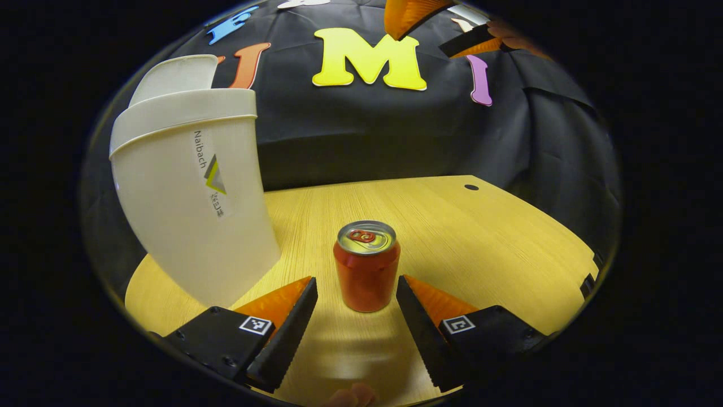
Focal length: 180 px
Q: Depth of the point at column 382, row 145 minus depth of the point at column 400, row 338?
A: About 362 mm.
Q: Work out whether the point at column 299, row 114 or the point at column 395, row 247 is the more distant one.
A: The point at column 299, row 114.
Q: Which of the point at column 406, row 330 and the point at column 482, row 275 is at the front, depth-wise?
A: The point at column 406, row 330.
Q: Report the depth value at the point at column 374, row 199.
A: About 466 mm.
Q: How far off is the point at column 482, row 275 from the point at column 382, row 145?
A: About 457 mm.
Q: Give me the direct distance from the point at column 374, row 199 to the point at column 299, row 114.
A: About 327 mm.
